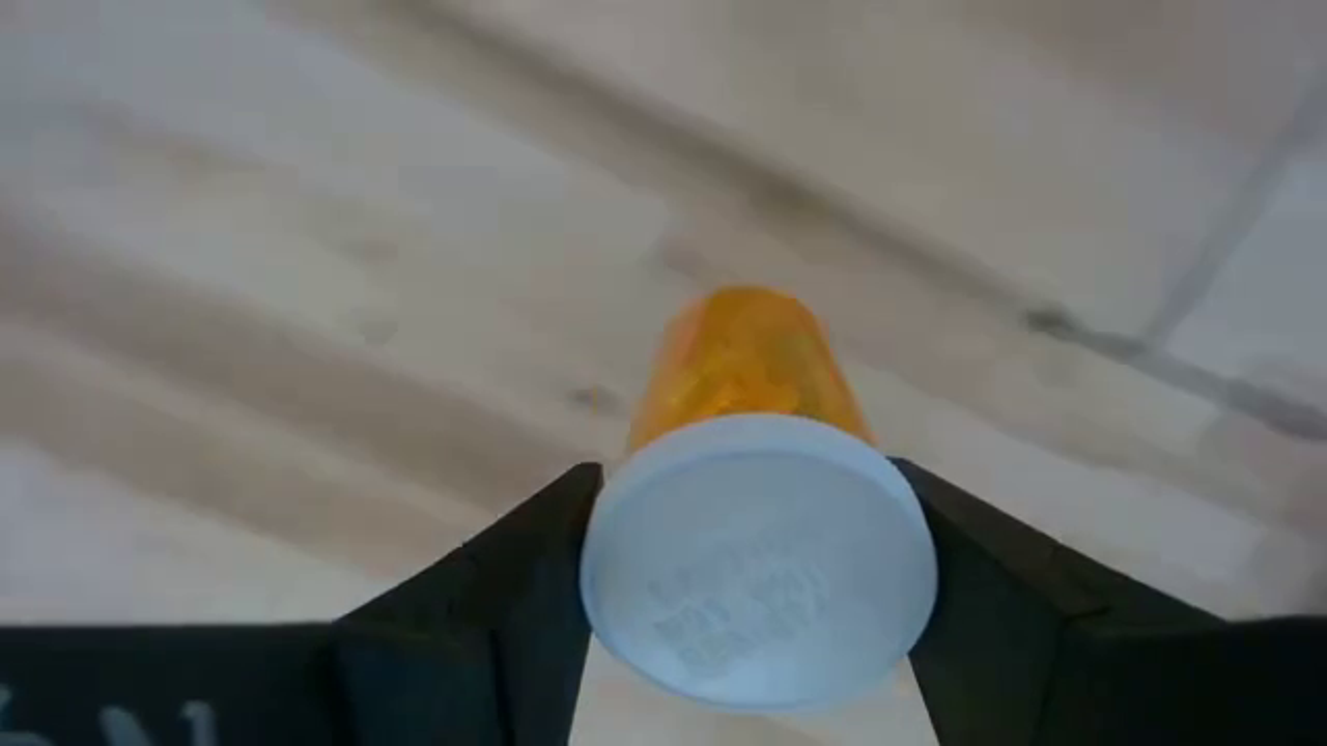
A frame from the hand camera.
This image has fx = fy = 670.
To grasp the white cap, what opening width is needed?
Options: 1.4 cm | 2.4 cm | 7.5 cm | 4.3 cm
4.3 cm
